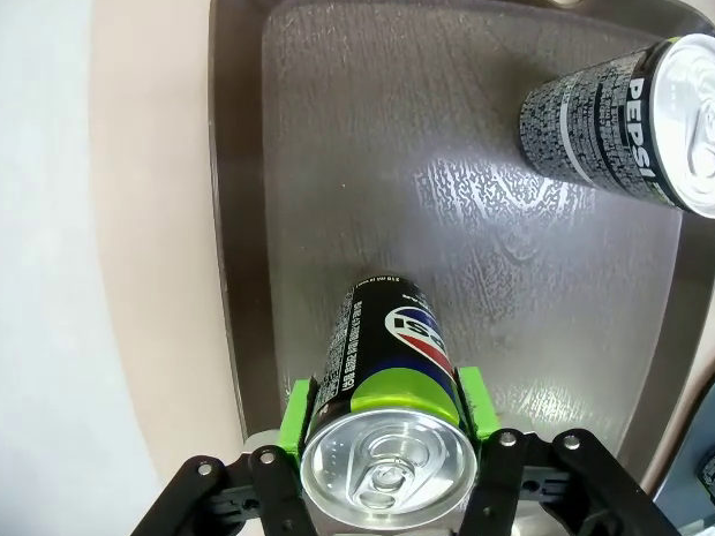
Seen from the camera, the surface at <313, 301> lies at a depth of 222 millimeters.
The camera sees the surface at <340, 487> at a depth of 109 millimeters.
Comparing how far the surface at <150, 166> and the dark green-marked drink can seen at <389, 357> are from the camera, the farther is the surface at <150, 166>.
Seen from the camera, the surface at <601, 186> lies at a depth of 132 millimeters.
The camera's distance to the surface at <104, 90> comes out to 188 millimeters.
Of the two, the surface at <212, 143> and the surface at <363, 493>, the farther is the surface at <212, 143>.
